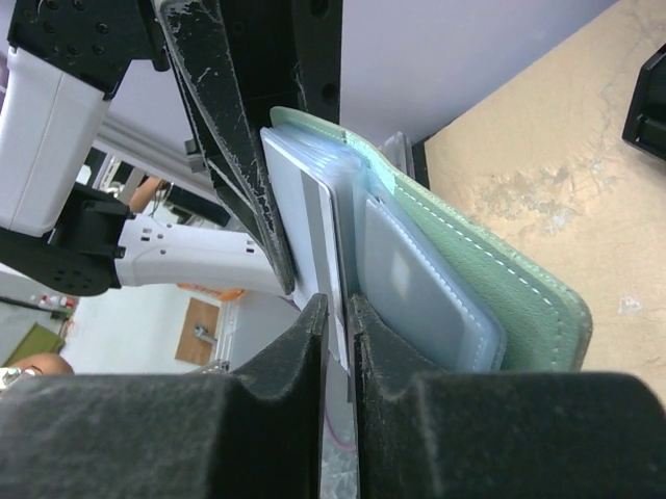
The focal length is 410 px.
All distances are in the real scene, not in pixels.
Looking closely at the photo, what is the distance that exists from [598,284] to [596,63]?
257 millimetres

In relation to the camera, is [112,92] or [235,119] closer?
[235,119]

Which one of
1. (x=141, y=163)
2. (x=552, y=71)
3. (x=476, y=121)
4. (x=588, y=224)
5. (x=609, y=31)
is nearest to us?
(x=588, y=224)

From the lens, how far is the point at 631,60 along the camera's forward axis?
414 mm

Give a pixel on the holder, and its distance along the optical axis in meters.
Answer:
(500, 270), 0.083 meters

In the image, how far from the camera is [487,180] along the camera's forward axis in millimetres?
507

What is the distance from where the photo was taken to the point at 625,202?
36.8 centimetres

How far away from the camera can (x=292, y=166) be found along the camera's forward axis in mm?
140

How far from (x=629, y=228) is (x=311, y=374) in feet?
1.26

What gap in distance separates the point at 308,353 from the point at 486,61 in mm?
594

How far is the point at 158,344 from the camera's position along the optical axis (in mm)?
2686

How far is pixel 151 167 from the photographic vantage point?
709 millimetres

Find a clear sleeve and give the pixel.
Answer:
(416, 281)

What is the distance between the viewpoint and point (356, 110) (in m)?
0.65

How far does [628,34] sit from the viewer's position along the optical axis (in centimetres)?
42.7

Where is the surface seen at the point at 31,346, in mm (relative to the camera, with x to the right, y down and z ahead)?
(-1771, 527, 2317)

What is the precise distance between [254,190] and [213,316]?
9.802 feet

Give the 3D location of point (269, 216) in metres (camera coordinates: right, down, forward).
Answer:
(-0.030, -0.016, 0.175)

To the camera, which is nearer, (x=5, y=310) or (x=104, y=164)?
(x=104, y=164)
